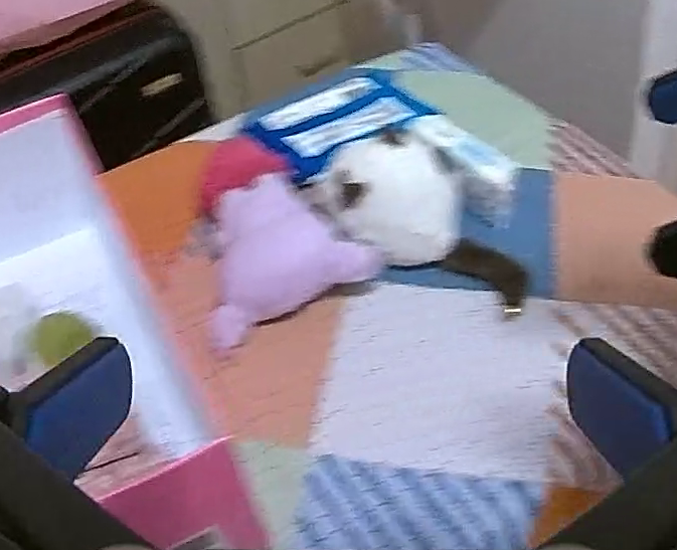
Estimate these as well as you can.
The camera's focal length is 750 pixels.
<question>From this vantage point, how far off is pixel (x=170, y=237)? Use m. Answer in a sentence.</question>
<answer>The camera is separated from pixel (x=170, y=237) by 0.508 meters.</answer>
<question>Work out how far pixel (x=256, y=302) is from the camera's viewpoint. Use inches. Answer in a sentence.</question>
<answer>Pixel (x=256, y=302) lies at roughly 17.0 inches from the camera.</answer>
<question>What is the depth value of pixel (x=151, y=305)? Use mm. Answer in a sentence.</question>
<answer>In camera coordinates, pixel (x=151, y=305) has a depth of 345 millimeters.</answer>
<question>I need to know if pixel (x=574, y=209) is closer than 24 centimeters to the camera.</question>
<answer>No</answer>
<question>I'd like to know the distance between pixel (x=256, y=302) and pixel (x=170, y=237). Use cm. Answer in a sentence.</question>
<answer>The distance from pixel (x=256, y=302) to pixel (x=170, y=237) is 11.1 centimeters.</answer>
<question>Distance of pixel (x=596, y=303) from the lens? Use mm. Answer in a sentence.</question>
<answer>Along the camera's viewing axis, pixel (x=596, y=303) is 430 millimeters out.</answer>
